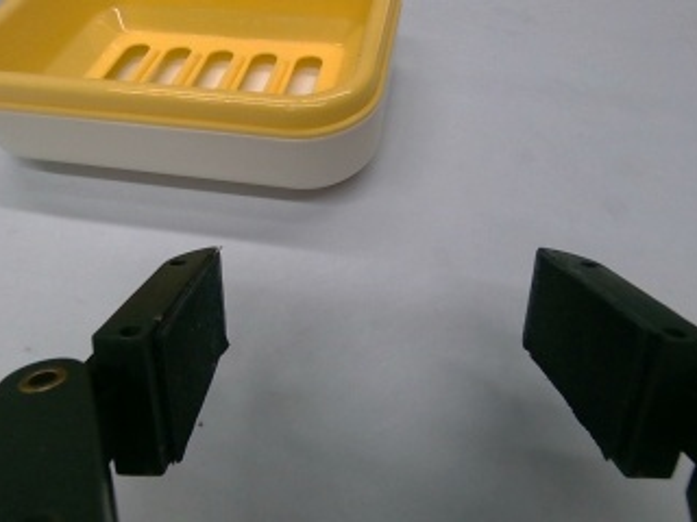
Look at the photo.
At what distance from the camera does pixel (661, 501) appear? No need to be exact. Use a full sentence.
From the lens, pixel (661, 501) is about 4 inches away.
Report the depth value at pixel (334, 355). No need to be exact. Use a full sentence.
The distance from the camera to pixel (334, 355) comes out to 5 inches.
Depth check: is pixel (447, 129) in front of pixel (502, 479) from the camera's point of view? Yes or no?
no
I need the actual distance from pixel (46, 138) to pixel (334, 355), not the on-screen one. No need to be exact. Use a full sentence.
Taking depth into account, pixel (46, 138) and pixel (334, 355) are 4 inches apart.
Pixel (46, 138): more than 8.7 inches from the lens or not? Yes or no?
no
Pixel (658, 442) is how far from the camera? No need to be exact. Use a full sentence.
The distance between the lens and pixel (658, 442) is 3 inches.
Is the gap between the camera and pixel (127, 379) smaller than 5 inches? Yes or no?
yes
